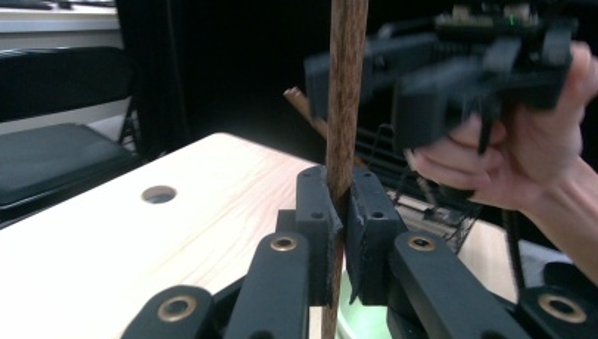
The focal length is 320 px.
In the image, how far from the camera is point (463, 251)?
46.8 centimetres

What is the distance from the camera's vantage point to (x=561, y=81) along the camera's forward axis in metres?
0.136

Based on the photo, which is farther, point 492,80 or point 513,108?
point 513,108

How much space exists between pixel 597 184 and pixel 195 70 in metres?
1.458

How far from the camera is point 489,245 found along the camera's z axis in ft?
1.604

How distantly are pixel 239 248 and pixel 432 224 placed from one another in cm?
29.0

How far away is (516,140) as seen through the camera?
7.65 inches

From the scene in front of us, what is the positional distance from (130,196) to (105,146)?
68.2cm

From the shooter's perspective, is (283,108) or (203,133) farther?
(203,133)

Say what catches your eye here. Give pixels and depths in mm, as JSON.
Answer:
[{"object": "brown stick", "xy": [345, 106], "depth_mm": 82}]

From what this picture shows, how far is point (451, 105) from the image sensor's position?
131 mm

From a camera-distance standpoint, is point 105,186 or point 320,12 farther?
point 320,12

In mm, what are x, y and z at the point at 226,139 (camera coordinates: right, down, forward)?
(-157, -65, 688)

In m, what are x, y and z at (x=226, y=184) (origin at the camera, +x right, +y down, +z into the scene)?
(-0.123, 0.026, 0.538)

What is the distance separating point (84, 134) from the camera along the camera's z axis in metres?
1.074

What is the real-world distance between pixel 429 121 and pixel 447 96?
1.3 centimetres

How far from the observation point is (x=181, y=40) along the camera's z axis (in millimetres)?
1373

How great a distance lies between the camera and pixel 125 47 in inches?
48.37
